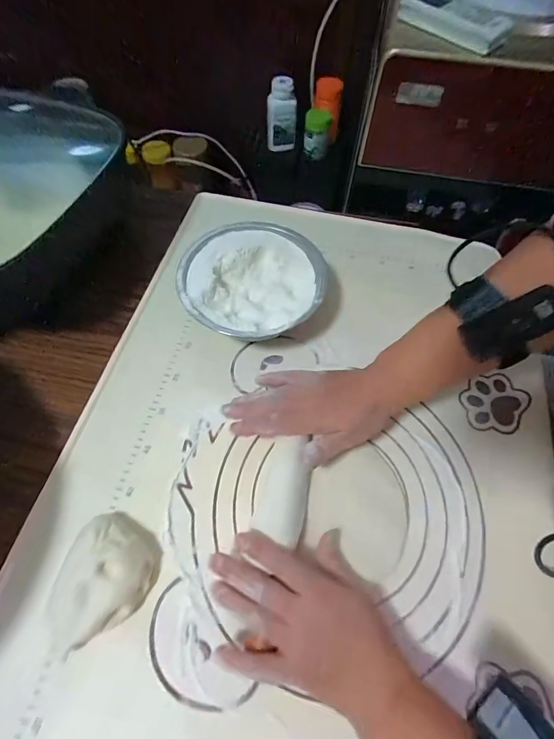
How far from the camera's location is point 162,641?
1.004 ft

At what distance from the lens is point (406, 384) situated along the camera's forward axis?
13.17 inches

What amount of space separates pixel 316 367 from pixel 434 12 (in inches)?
15.94

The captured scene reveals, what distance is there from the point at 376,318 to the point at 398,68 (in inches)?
11.09

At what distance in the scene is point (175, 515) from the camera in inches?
13.97

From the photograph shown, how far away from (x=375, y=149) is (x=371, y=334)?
0.28 meters

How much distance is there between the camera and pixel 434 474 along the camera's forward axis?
1.236ft

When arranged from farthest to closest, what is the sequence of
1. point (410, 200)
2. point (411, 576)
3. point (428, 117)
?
point (410, 200) → point (428, 117) → point (411, 576)

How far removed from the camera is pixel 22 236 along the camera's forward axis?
46.6 centimetres

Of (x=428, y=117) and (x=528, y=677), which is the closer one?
(x=528, y=677)

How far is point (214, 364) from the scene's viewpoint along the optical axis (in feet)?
1.43

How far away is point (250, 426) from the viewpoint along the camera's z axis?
0.35 metres

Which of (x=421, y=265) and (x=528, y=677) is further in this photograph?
(x=421, y=265)

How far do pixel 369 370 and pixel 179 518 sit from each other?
9.26 inches

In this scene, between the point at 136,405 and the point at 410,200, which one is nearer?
the point at 136,405

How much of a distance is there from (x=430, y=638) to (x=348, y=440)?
0.18 meters

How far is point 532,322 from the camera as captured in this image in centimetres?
27.4

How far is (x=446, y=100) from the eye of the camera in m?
0.44

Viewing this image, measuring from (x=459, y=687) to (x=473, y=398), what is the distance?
0.26 metres

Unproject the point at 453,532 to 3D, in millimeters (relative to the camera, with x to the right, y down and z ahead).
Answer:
(168, 155, 349)

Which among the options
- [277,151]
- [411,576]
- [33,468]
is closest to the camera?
[411,576]

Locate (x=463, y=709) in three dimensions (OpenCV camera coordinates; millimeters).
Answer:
(149, 270, 291)

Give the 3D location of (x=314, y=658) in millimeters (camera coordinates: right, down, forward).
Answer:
(28, 213, 271)
